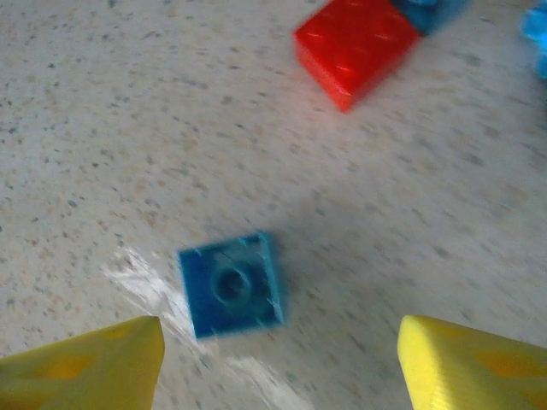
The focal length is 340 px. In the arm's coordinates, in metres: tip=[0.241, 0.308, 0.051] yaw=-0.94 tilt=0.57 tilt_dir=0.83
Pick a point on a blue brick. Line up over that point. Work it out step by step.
Blue brick: pixel (232, 275)
Where the gripper would land: (286, 318)
Error right in the picture ≈ -0.019 m
Error up in the picture ≈ 0.014 m
Picture right, in the arm's axes = (cos(yaw), sin(yaw)) = (cos(-0.94), sin(-0.94)) = (0.590, -0.808)
Picture up, in the arm's axes = (-sin(yaw), cos(yaw)) = (0.808, 0.590)
Move = error right × picture right + error up × picture up = -0.019 × (0.590, -0.808) + 0.014 × (0.808, 0.590) = (0.000, 0.024) m
New position = tip + move = (0.241, 0.308) + (0.000, 0.024) = (0.241, 0.332) m
Distance to move = √(0.000² + 0.024²) = 0.024 m
Lined up before moving (within 0.02 m)? 0.024 ≥ 0.02, so no
